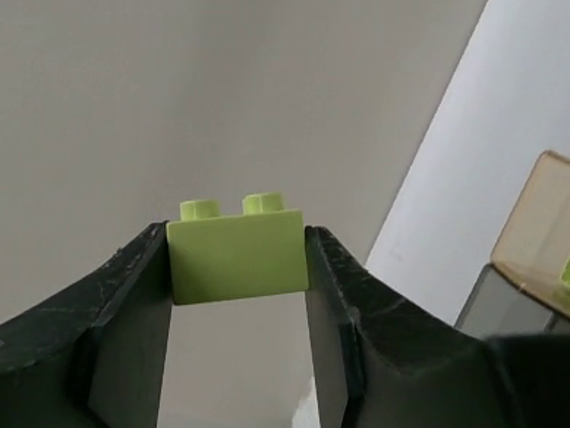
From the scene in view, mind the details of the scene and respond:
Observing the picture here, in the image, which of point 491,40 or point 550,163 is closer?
point 550,163

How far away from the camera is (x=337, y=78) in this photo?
611 mm

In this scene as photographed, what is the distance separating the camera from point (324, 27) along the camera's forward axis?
23.10 inches

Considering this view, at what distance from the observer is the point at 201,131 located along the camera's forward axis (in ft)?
2.014

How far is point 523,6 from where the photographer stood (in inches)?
21.04

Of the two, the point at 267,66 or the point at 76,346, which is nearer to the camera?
the point at 76,346

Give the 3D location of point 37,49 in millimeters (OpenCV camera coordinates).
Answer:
(-251, -167, 558)

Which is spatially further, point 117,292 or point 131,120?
point 131,120

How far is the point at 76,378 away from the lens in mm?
73

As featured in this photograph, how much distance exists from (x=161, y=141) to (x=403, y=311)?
55.2 cm

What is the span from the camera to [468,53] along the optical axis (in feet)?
1.992

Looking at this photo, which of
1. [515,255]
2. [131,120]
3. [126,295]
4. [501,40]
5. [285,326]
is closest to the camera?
[126,295]

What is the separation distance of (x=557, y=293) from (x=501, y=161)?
177mm

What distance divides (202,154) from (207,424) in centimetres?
37.8

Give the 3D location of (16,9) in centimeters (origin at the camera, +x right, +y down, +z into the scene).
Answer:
(-26.6, -20.2, 54.1)

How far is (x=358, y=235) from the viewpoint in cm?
68.8

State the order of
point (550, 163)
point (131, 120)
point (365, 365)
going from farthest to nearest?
point (131, 120) > point (550, 163) > point (365, 365)

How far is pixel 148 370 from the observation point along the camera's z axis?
0.116 metres

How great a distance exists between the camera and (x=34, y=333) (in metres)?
0.080

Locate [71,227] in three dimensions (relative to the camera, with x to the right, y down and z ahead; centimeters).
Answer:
(-24.2, 1.5, 64.0)

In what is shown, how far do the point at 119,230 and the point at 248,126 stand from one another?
0.622ft

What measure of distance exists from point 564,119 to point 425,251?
195 millimetres

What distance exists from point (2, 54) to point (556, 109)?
51.7 cm
